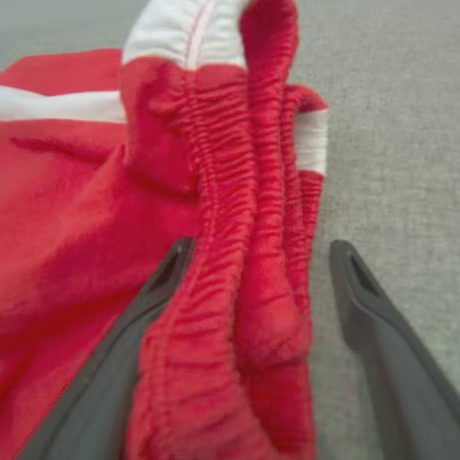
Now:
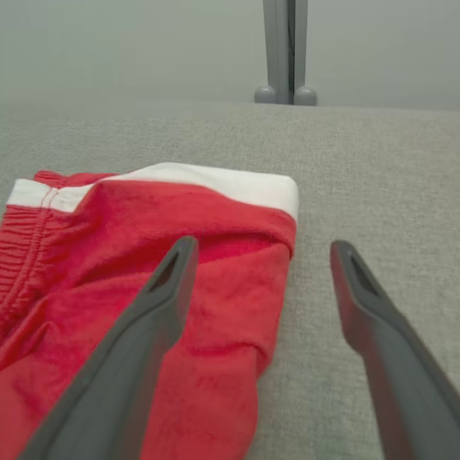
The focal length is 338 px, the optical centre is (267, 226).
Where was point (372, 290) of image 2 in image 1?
on the gripper
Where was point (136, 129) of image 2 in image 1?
hidden
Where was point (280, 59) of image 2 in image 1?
out of view
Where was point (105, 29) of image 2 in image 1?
out of view
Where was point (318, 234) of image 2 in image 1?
out of view
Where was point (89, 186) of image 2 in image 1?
moved
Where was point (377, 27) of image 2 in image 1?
out of view
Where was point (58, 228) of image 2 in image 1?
moved
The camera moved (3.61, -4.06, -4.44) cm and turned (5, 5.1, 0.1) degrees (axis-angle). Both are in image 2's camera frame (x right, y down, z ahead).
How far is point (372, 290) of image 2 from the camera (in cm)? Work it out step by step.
Same point in image 1: it moves with the camera, so can't triangulate
Depth by eye ~ 8.6 cm
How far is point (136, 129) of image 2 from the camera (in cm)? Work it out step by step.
Same point in image 1: hidden, so can't triangulate
Depth by eye ~ 28.7 cm
